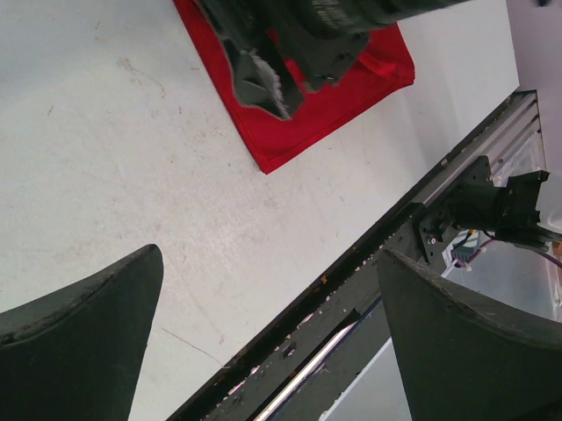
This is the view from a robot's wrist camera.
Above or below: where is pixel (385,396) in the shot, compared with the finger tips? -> below
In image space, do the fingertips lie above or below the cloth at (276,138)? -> below
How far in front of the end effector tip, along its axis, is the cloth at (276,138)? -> 20.2 cm
